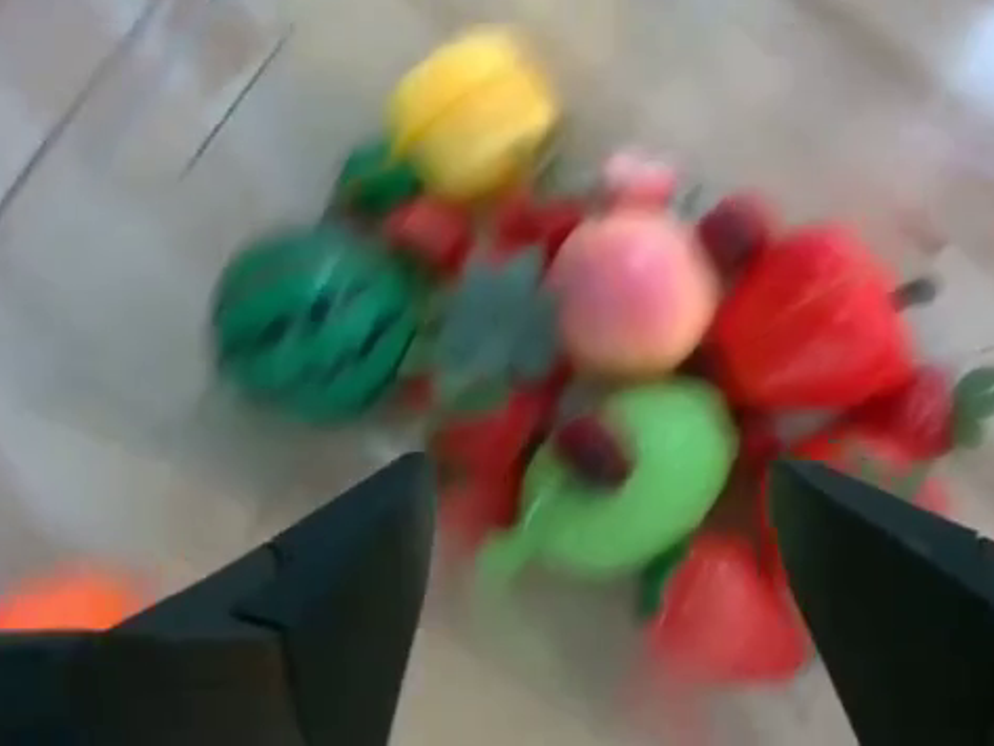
Please check if the fingers are aligned to the pink fruit within 0.03 m. Answer in JSON.

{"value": true}

How far ahead of your fingertips is the pink fruit, counting only the way the gripper faces (metres)? Answer in JSON.

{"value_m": 0.109}

